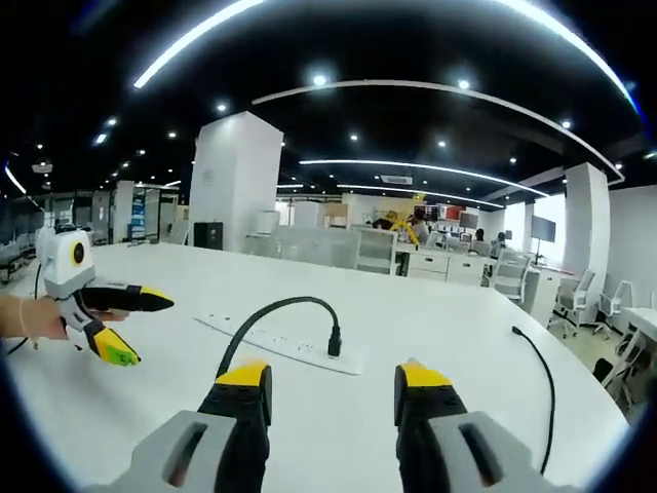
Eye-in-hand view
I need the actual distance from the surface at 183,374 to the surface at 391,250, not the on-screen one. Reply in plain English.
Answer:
Measured point to point, the surface at 183,374 and the surface at 391,250 are 2.07 m apart.
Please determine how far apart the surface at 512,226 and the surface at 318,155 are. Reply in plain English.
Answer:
Going straight from the surface at 512,226 to the surface at 318,155 covers 5.74 m.
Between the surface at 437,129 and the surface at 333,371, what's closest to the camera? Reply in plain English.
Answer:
The surface at 437,129 and the surface at 333,371 differ in depth, and the closer of them is the surface at 333,371.
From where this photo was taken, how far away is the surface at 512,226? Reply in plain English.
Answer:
Along the camera's viewing axis, the surface at 512,226 is 4.54 m out.
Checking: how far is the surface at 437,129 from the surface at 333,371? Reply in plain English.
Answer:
A straight line from the surface at 437,129 to the surface at 333,371 would be 4.08 m long.
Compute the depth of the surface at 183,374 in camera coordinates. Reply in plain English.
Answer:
The surface at 183,374 is at a depth of 0.19 m.
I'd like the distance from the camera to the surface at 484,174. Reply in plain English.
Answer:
In this image, the depth of the surface at 484,174 is roughly 4.13 m.
